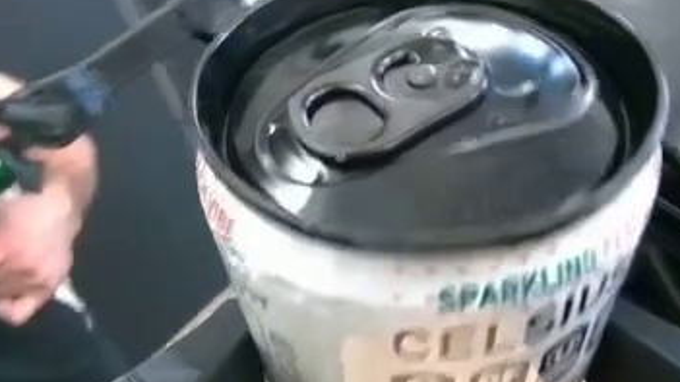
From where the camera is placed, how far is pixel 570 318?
7.2 cm

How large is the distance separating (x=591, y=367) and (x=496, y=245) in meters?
0.05

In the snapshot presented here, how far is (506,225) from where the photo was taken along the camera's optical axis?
0.06 m

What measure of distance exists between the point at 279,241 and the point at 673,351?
0.175 ft

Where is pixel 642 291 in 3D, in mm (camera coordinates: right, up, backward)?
(74, -25, -148)

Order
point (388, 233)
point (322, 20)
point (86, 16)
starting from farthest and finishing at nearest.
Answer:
point (86, 16)
point (322, 20)
point (388, 233)

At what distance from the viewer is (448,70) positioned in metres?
0.08

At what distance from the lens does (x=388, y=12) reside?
0.09 metres

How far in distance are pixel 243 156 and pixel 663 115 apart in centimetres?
4.8

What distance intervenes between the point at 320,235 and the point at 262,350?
0.03 meters

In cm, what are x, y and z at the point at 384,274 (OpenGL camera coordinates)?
(0.5, -0.9, -6.4)

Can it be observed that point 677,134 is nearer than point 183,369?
No

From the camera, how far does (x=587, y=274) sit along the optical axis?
0.07 metres

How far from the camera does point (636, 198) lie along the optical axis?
67 mm

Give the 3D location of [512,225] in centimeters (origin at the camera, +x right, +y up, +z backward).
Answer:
(1.7, -0.4, -6.3)

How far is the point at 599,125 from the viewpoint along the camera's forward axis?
72 mm

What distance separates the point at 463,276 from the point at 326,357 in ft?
0.07

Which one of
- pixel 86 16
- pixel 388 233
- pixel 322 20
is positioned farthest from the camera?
pixel 86 16

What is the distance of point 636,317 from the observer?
0.09 m

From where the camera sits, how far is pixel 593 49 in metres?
0.08

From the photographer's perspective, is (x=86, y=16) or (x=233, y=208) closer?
(x=233, y=208)

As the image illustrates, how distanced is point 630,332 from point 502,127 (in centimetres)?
3.8
